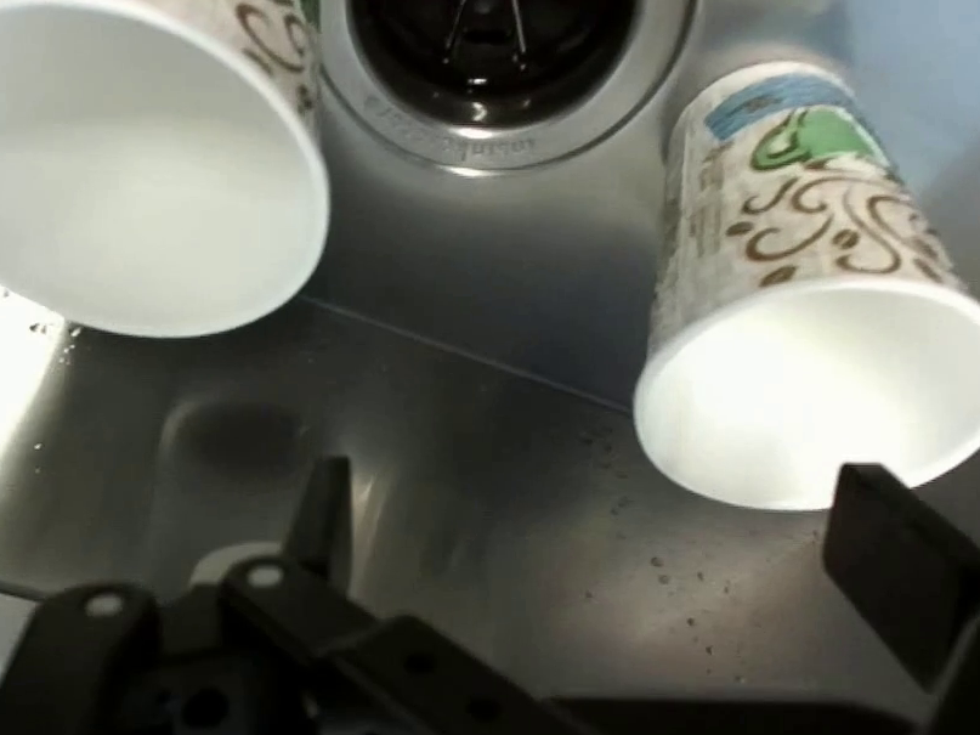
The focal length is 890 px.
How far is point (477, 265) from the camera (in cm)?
34.6
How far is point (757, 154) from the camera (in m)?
0.24
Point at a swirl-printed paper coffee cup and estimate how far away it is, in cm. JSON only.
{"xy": [832, 361], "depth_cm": 21.3}
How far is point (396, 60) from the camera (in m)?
0.30
